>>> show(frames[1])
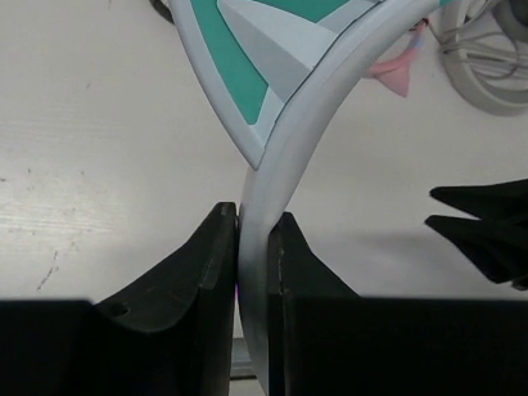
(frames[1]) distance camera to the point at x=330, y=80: 11.0 centimeters
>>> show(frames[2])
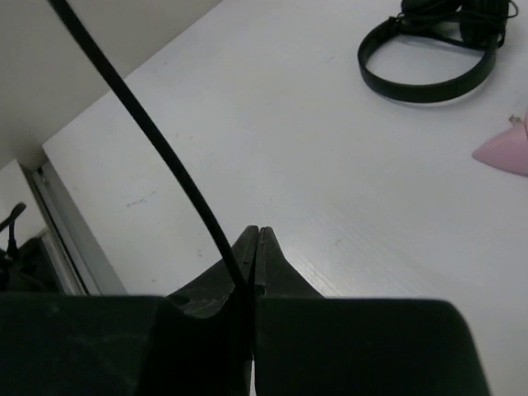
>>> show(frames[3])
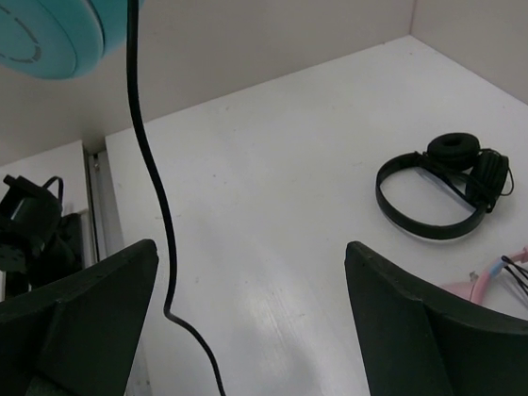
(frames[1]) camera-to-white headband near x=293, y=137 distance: 11.6 centimeters
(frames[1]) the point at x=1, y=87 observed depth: 52.1 centimeters
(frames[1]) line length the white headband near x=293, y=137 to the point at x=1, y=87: 50.3 centimeters
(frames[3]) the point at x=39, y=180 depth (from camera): 63.9 centimeters
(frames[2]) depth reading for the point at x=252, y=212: 38.2 centimeters
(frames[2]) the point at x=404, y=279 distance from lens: 29.4 centimeters
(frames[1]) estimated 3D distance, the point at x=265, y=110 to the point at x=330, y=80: 1.6 centimeters
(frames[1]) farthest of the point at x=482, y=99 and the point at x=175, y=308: the point at x=482, y=99
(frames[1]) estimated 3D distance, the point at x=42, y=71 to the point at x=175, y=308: 53.3 centimeters
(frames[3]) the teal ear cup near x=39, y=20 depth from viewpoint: 13.1 centimeters
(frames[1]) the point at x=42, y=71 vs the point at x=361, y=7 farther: the point at x=42, y=71
